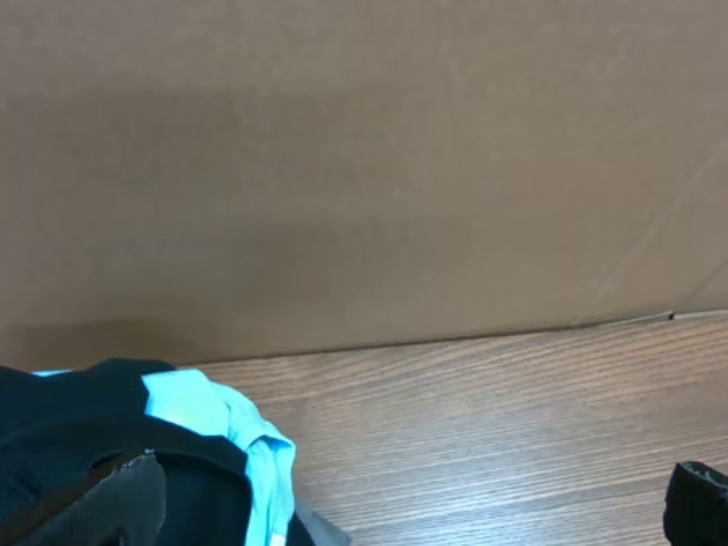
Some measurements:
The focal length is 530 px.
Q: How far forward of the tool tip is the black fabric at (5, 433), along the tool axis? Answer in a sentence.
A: Projected onto the approach axis, the distance from the fingertips to the black fabric at (5, 433) comes to 125 millimetres.
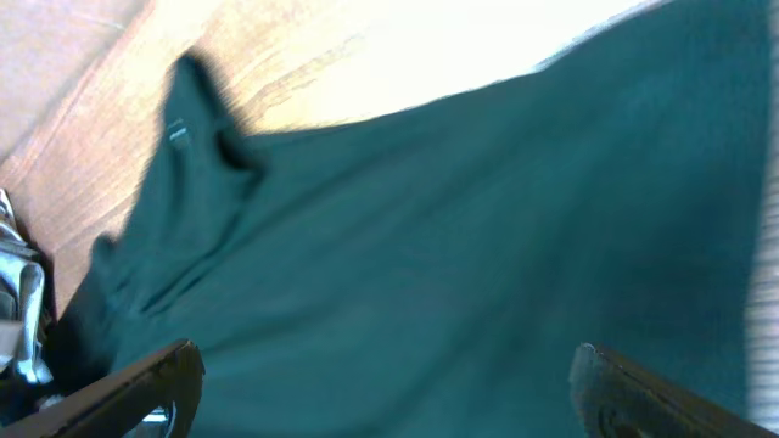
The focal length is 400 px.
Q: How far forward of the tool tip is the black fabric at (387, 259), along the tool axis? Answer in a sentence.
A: Projected onto the approach axis, the distance from the fingertips to the black fabric at (387, 259) comes to 172 millimetres.
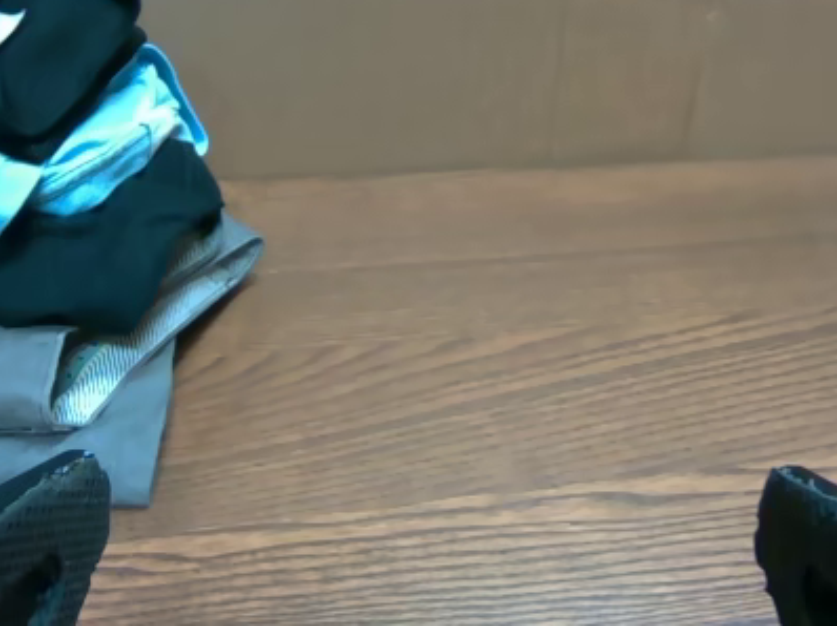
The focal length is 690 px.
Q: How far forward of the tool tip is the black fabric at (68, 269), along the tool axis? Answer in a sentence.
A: Projected onto the approach axis, the distance from the fingertips to the black fabric at (68, 269) comes to 200 millimetres.
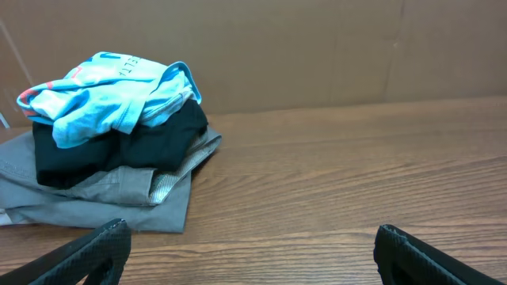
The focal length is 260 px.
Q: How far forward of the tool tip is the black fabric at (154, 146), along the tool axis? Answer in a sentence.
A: Projected onto the approach axis, the distance from the fingertips to the black fabric at (154, 146) comes to 215 millimetres.
